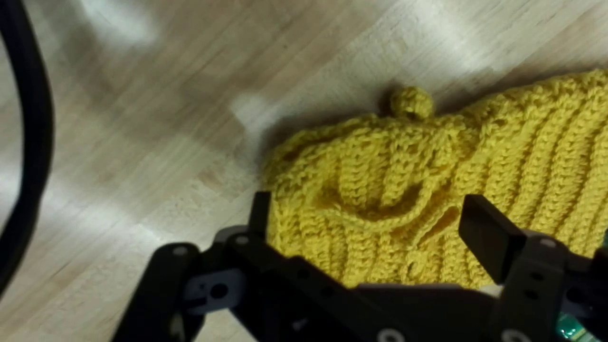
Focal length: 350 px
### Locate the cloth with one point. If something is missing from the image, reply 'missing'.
<356, 237>

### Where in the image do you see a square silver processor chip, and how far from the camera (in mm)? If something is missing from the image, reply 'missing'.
missing

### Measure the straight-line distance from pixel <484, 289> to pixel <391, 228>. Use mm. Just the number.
131

